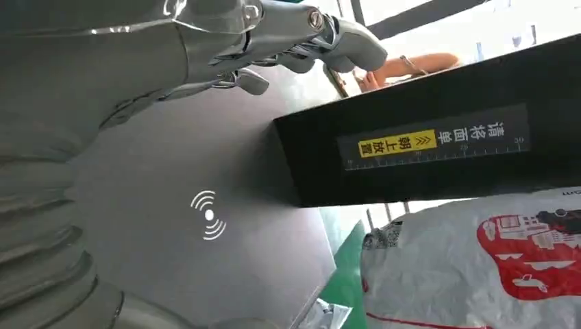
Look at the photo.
nearer item, pixel (314, 299) vs pixel (536, 186):
pixel (536, 186)
depth at pixel (336, 77) (centimeters):
69
pixel (336, 77) / pixel (536, 186) distance (centimeters):
48
pixel (469, 193) camera depth (centimeters):
34
pixel (469, 193) / pixel (314, 299) distance (centimeters):
28
